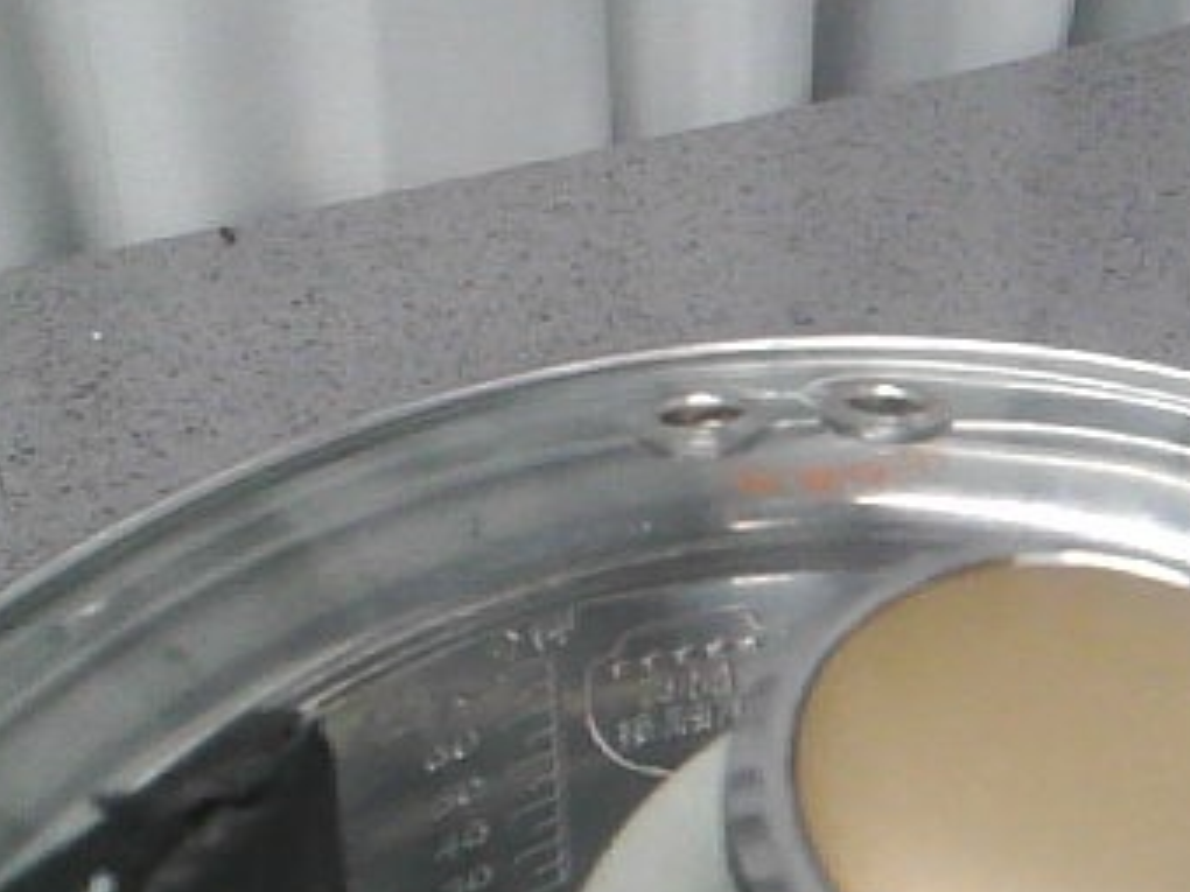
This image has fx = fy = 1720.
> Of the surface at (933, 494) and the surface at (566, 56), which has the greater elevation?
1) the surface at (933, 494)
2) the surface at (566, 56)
1
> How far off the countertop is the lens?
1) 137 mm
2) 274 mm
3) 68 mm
2
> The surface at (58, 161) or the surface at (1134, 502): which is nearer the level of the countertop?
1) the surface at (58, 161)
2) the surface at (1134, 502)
1
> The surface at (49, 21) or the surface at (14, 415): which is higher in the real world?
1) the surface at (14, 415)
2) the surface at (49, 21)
2
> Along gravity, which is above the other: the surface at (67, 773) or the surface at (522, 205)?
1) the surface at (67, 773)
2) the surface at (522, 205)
1
